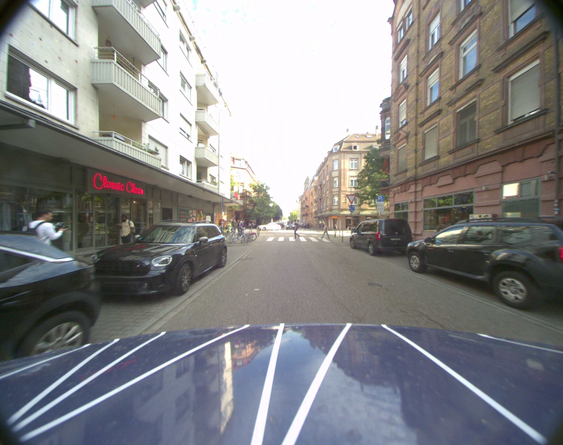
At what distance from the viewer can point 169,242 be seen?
19.7ft

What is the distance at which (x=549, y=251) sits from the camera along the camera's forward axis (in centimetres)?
326

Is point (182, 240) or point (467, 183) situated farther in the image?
point (467, 183)

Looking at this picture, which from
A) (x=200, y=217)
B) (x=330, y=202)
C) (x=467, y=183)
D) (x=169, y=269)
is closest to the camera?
(x=169, y=269)

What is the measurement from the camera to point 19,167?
217 inches

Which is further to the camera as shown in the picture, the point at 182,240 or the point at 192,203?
the point at 192,203

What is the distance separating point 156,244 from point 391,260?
9.49m

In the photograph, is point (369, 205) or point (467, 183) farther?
point (369, 205)

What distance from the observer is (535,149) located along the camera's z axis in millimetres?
7077

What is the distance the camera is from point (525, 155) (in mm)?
7371

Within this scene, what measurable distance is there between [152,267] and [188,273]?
913 mm

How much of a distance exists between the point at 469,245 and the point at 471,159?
754cm

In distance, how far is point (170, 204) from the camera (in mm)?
12618

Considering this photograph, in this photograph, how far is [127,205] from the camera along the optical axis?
1066 cm

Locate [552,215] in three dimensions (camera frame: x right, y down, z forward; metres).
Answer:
(9.02, -0.30, 6.60)

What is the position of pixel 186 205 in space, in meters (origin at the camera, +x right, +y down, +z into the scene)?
(-7.10, -1.45, 14.54)

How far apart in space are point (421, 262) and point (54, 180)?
1185 centimetres

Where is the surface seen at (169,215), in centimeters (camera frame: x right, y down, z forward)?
(-756, -62, 1322)

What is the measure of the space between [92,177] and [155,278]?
674 cm

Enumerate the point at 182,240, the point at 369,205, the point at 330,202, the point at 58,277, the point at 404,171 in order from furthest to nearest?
1. the point at 330,202
2. the point at 369,205
3. the point at 404,171
4. the point at 182,240
5. the point at 58,277

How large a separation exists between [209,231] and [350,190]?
36614mm

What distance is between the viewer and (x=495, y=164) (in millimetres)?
8427

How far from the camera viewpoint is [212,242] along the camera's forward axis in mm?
6215
